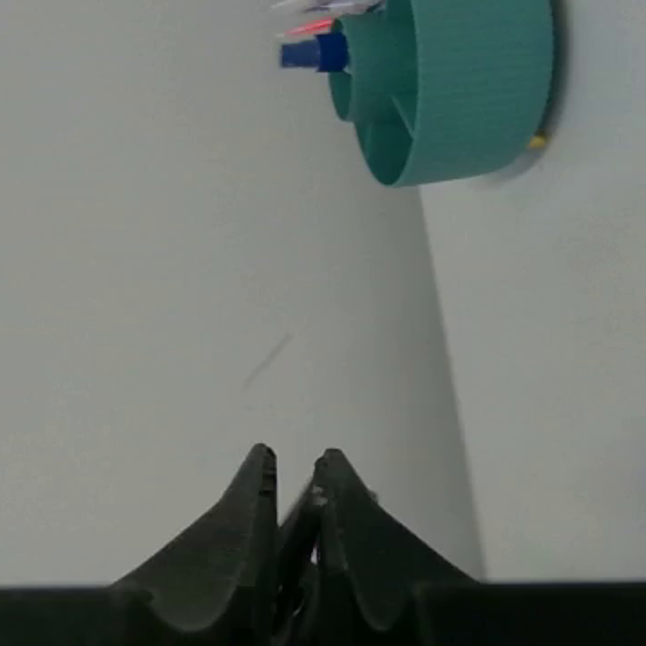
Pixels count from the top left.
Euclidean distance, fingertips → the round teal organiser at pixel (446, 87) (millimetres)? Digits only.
293

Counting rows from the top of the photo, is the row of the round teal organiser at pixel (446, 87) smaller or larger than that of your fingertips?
smaller

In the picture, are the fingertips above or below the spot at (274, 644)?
above

